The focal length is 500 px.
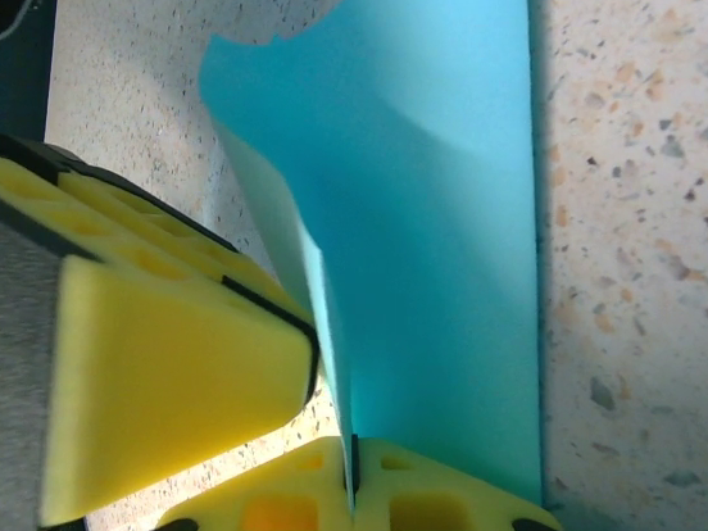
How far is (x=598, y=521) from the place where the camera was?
67 millimetres

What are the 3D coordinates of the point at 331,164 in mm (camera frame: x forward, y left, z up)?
(116, 5, 23)

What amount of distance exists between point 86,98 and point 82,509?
1.121 ft

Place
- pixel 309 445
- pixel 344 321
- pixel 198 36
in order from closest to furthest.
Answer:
pixel 309 445 → pixel 344 321 → pixel 198 36

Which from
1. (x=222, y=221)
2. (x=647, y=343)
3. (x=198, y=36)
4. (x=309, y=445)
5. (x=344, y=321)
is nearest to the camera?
(x=647, y=343)

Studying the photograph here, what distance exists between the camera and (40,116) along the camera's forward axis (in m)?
0.488

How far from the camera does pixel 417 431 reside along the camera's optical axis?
0.302ft

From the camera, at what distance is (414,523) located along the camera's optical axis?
6.9 cm

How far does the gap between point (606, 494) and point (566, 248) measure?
0.111 ft

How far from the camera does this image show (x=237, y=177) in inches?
5.93

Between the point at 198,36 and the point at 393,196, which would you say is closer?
the point at 393,196

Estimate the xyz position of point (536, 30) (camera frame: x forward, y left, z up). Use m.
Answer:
(0.077, -0.028, 0.036)

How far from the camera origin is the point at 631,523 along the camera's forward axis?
0.209ft

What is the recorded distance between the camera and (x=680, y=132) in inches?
2.41

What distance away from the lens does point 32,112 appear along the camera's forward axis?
0.485 m

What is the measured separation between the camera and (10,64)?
1.521ft

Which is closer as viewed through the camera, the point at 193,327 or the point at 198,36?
the point at 193,327

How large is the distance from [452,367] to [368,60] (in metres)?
0.065

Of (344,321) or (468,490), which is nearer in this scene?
(468,490)

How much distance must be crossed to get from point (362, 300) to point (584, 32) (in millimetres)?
61

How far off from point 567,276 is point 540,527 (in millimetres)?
33

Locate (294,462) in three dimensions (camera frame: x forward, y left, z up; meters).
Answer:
(0.078, 0.009, -0.031)

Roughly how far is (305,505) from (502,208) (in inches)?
2.08
